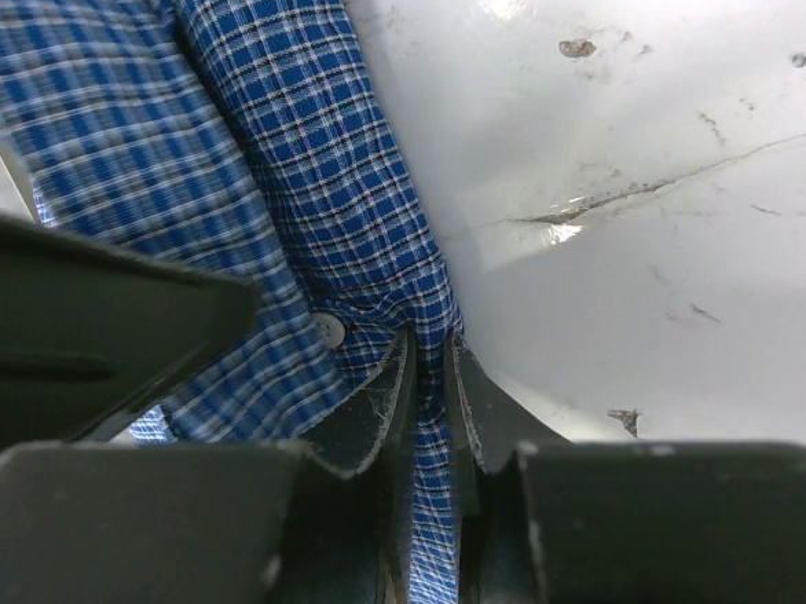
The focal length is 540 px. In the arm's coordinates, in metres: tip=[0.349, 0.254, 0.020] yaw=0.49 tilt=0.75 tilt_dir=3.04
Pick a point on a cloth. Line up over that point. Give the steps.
Cloth: pixel (194, 121)
Where the gripper would land: (430, 350)
Error right in the image ~ -0.049 m
Error up in the image ~ 0.060 m
Image right, in the arm's axes = (cos(yaw), sin(yaw)) = (cos(0.49), sin(0.49)) = (0.882, 0.471)
Image up, in the arm's axes = (-sin(yaw), cos(yaw)) = (-0.471, 0.882)
Move = error right * image right + error up * image up = -0.049 * (0.882, 0.471) + 0.060 * (-0.471, 0.882) = (-0.071, 0.030) m
New position = tip + move = (0.349, 0.254) + (-0.071, 0.030) = (0.278, 0.284) m
Distance to move = sqrt((-0.071)**2 + 0.030**2) = 0.077 m
Lined up before moving (within 0.02 m)? 0.077 >= 0.02, so no
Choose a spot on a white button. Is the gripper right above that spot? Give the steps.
White button: pixel (332, 329)
Where the gripper would land: (430, 350)
Error right in the image ~ -0.026 m
Error up in the image ~ 0.002 m
Image right, in the arm's axes = (cos(yaw), sin(yaw)) = (cos(0.49), sin(0.49)) = (0.882, 0.471)
Image up, in the arm's axes = (-sin(yaw), cos(yaw)) = (-0.471, 0.882)
Move = error right * image right + error up * image up = -0.026 * (0.882, 0.471) + 0.002 * (-0.471, 0.882) = (-0.024, -0.010) m
New position = tip + move = (0.349, 0.254) + (-0.024, -0.010) = (0.325, 0.244) m
Distance to move = sqrt((-0.024)**2 + (-0.010)**2) = 0.026 m
Lined up (within 0.02 m)? 0.026 >= 0.02, so no
